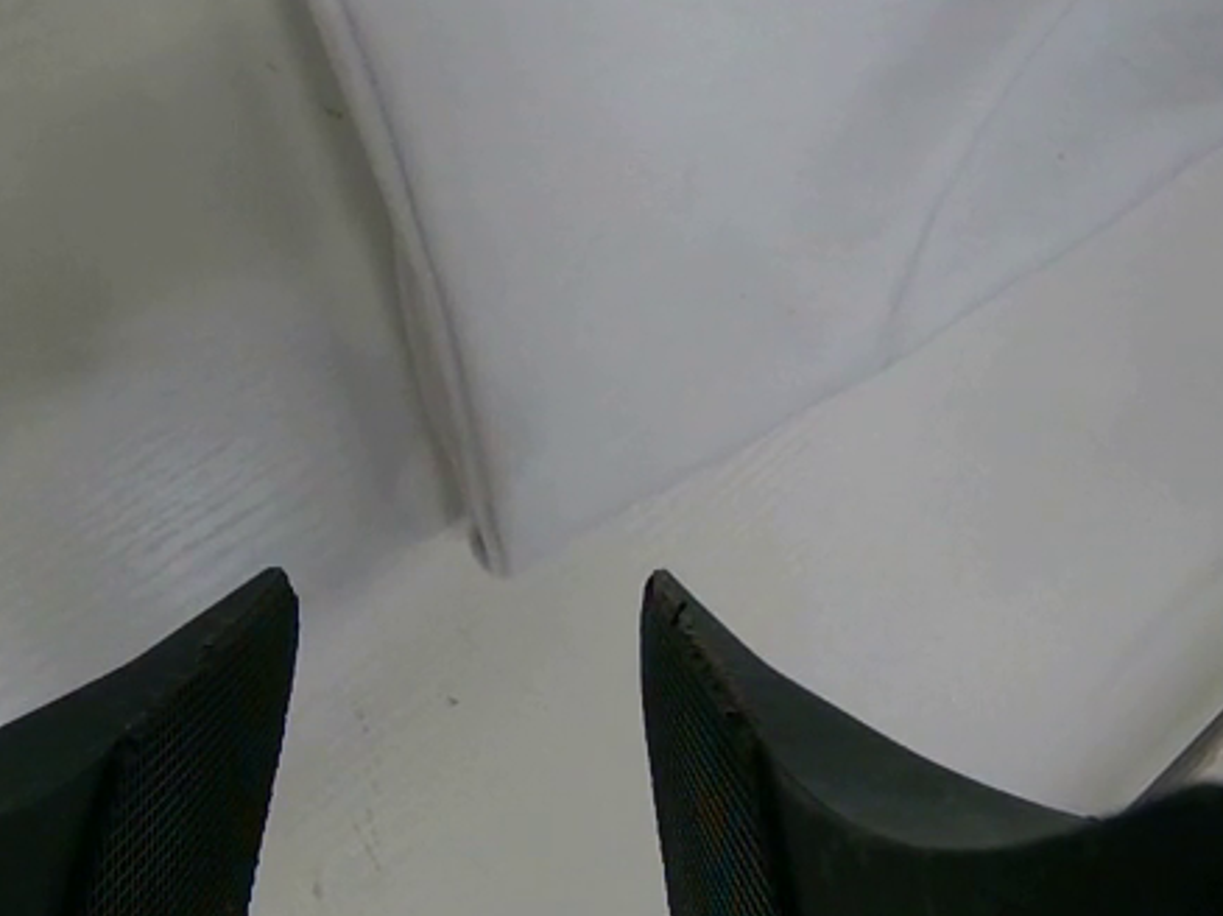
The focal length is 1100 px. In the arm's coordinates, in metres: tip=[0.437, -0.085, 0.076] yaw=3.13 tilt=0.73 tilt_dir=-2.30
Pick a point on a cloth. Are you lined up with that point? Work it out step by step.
Cloth: at (738, 79)
Spot straight below the gripper: (301, 454)
Gap right in the picture ≈ 0.095 m
Gap up in the picture ≈ 0.064 m
Picture right, in the arm's axes = (cos(yaw), sin(yaw)) = (cos(3.13), sin(3.13)) = (-1.000, 0.012)
Picture up, in the arm's axes = (-sin(yaw), cos(yaw)) = (-0.012, -1.000)
Move = gap right × picture right + gap up × picture up = 0.095 × (-1.000, 0.012) + 0.064 × (-0.012, -1.000) = (-0.096, -0.063) m
Target = tip + move = (0.437, -0.085) + (-0.096, -0.063) = (0.341, -0.148) m
Length of the move = √((-0.096)² + (-0.063)²) = 0.115 m
Lined up (within 0.02 m)? 0.115 ≥ 0.02, so no
